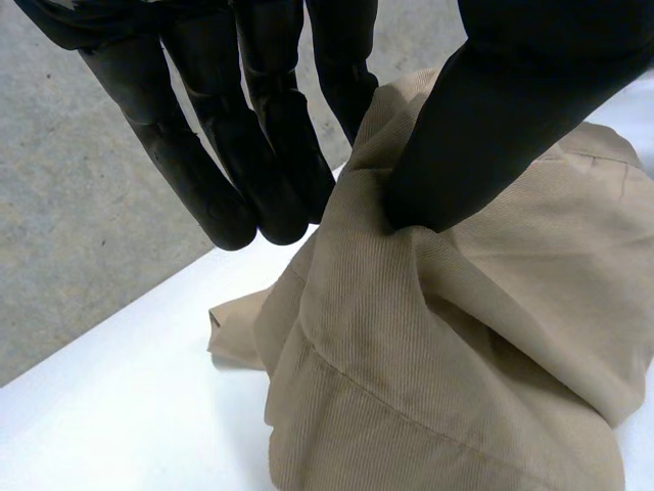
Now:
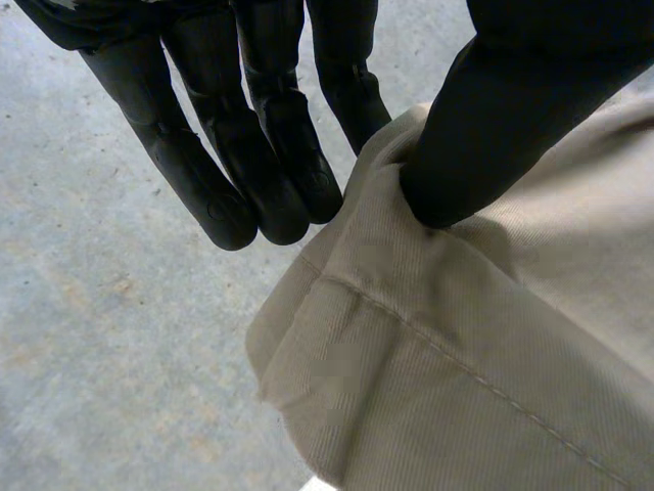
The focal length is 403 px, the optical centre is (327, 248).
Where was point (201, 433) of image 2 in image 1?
[4, 235]
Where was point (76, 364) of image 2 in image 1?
out of view
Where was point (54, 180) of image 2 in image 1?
out of view
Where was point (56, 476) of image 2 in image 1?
out of view
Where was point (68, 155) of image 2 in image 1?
out of view
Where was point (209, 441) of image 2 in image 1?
[14, 245]
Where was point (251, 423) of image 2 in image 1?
[68, 236]
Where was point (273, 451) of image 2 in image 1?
[92, 268]
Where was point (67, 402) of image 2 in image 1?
out of view
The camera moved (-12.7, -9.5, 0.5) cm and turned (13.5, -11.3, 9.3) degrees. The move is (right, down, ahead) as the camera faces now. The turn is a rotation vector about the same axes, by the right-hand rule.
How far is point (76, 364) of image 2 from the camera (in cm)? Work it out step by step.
In image 1: out of view, so can't triangulate
Estimated depth ≈ 54.5 cm
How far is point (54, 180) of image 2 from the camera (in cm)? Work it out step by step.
In image 1: out of view, so can't triangulate
Estimated depth ≈ 55.1 cm
